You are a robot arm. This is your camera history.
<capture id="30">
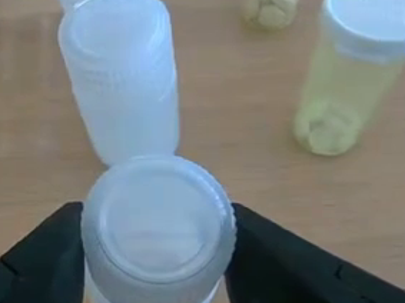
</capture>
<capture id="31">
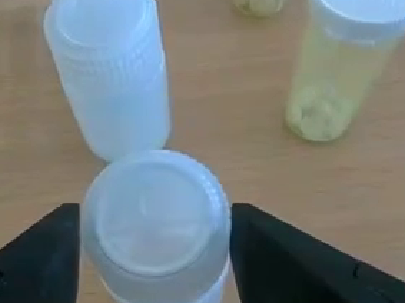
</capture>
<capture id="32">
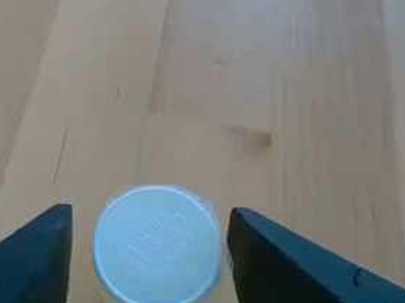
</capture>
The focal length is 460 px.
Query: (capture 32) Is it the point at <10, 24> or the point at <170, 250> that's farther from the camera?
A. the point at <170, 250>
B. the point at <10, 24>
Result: B
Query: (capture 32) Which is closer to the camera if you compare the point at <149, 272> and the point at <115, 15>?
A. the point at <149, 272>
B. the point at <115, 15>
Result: A
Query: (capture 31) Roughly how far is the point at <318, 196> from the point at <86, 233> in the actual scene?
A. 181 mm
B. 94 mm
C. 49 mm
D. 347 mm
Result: B
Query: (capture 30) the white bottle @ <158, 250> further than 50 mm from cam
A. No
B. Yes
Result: B
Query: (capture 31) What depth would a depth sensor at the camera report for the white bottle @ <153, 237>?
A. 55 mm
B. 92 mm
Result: B
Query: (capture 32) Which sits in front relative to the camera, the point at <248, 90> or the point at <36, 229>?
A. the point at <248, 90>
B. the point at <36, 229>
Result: B
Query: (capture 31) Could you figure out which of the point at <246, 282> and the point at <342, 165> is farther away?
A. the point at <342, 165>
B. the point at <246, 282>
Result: A
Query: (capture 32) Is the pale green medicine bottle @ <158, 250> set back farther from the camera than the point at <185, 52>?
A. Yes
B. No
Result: B
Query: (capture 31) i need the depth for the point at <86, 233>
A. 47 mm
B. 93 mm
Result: B
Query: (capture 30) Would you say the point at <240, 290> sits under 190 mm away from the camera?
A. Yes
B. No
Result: A
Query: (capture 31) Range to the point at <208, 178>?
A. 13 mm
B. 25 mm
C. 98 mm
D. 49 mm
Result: C
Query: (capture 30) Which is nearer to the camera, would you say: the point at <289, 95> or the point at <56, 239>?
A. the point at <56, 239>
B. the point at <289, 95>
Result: A
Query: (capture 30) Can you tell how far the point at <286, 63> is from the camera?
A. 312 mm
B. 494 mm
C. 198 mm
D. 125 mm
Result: C
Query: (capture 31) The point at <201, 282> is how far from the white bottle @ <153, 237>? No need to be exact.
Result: 13 mm.
